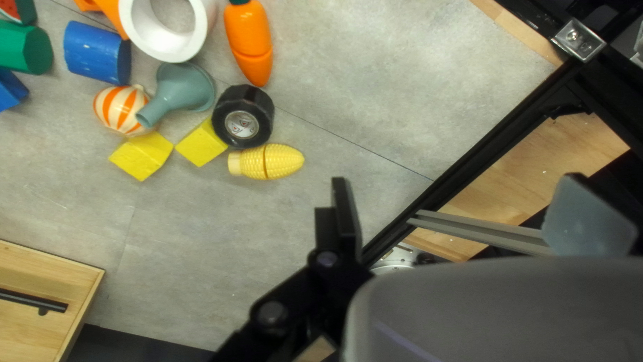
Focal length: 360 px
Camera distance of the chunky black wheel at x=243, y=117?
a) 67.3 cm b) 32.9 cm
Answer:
b
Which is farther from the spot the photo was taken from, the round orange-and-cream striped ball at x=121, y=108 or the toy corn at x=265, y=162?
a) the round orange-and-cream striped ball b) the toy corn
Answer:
b
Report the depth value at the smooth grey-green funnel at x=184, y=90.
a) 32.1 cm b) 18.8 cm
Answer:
a
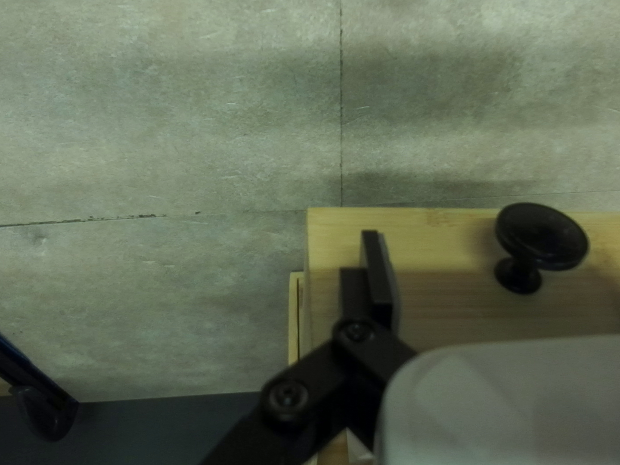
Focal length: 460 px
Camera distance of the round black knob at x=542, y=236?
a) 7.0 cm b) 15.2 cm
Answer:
b
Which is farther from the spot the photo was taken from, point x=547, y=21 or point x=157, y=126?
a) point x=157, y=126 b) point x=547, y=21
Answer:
a
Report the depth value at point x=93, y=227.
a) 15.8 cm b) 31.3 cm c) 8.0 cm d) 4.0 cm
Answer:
b
